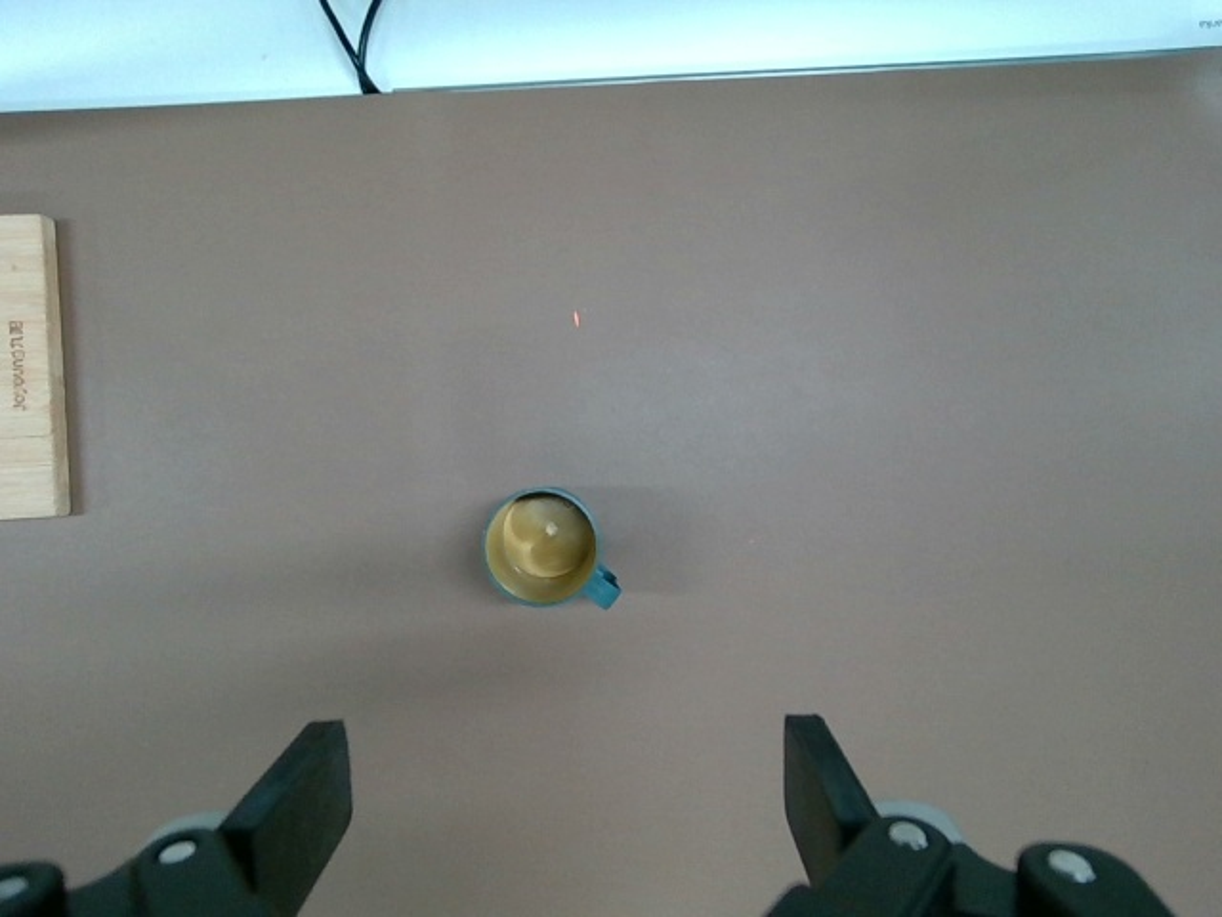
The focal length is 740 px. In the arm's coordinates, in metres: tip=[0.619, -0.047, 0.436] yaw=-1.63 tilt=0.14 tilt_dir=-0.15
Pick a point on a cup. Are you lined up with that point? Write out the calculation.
Cup: pixel (541, 535)
Going straight down, the gripper lands at: (590, 554)
Gap right in the picture: about -0.041 m
Gap up in the picture: about 0.012 m
Picture right, in the arm's axes = (cos(yaw), sin(yaw)) = (cos(-1.63), sin(-1.63)) = (-0.059, -0.998)
Picture up, in the arm's axes = (-sin(yaw), cos(yaw)) = (0.998, -0.059)
Move = gap right * picture right + gap up * picture up = -0.041 * (-0.059, -0.998) + 0.012 * (0.998, -0.059) = (0.014, 0.040) m
New position = tip + move = (0.619, -0.047) + (0.014, 0.040) = (0.633, -0.007) m
Distance to move = sqrt(0.014^2 + 0.040^2) = 0.042 m
Lined up (within 0.02 m)? 0.042 >= 0.02, so no
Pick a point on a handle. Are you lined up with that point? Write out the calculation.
Handle: pixel (604, 587)
Going straight down, the gripper lands at: (590, 554)
Gap right in the picture: about 0.010 m
Gap up in the picture: about -0.020 m
Picture right, in the arm's axes = (cos(yaw), sin(yaw)) = (cos(-1.63), sin(-1.63)) = (-0.059, -0.998)
Picture up, in the arm's axes = (-sin(yaw), cos(yaw)) = (0.998, -0.059)
Move = gap right * picture right + gap up * picture up = 0.010 * (-0.059, -0.998) + (-0.020) * (0.998, -0.059) = (-0.021, -0.009) m
New position = tip + move = (0.619, -0.047) + (-0.021, -0.009) = (0.598, -0.056) m
Distance to move = sqrt((-0.021)^2 + (-0.009)^2) = 0.023 m
Lined up (within 0.02 m)? 0.023 >= 0.02, so no
